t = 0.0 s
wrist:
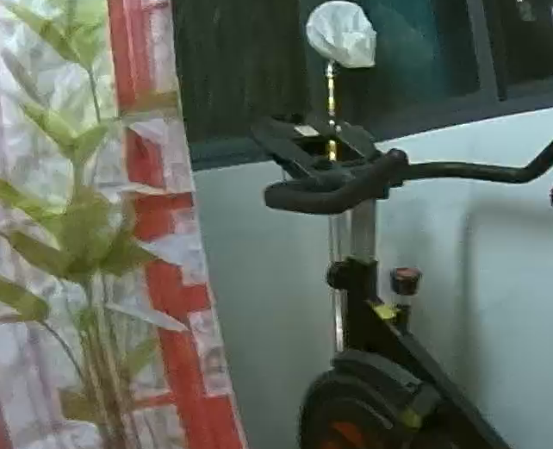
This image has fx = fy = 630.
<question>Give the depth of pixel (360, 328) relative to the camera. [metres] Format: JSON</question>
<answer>{"result_m": 1.172}</answer>
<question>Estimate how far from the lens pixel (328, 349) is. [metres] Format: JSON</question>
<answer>{"result_m": 1.568}</answer>
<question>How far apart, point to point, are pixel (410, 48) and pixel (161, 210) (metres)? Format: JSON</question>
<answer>{"result_m": 0.881}</answer>
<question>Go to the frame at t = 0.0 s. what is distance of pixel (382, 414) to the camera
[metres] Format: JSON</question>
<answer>{"result_m": 1.097}</answer>
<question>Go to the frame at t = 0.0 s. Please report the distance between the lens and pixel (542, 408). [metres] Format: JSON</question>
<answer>{"result_m": 1.165}</answer>
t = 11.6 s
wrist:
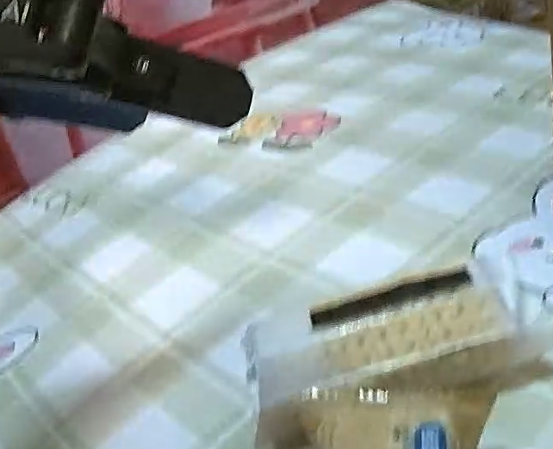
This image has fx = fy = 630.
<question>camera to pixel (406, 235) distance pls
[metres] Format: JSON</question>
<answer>{"result_m": 0.292}</answer>
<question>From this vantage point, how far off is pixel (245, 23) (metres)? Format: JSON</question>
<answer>{"result_m": 0.987}</answer>
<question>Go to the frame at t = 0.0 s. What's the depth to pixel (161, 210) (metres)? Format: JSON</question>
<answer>{"result_m": 1.048}</answer>
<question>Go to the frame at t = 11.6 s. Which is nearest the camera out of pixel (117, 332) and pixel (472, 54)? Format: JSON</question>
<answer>{"result": "pixel (117, 332)"}</answer>
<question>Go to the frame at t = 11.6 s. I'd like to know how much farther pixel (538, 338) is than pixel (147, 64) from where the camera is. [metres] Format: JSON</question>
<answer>{"result_m": 0.065}</answer>
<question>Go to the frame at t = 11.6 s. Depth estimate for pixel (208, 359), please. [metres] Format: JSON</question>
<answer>{"result_m": 0.263}</answer>
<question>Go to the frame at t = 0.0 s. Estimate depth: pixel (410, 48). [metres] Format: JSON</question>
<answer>{"result_m": 1.612}</answer>
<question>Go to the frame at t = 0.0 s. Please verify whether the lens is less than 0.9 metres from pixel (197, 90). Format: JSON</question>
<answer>{"result": false}</answer>
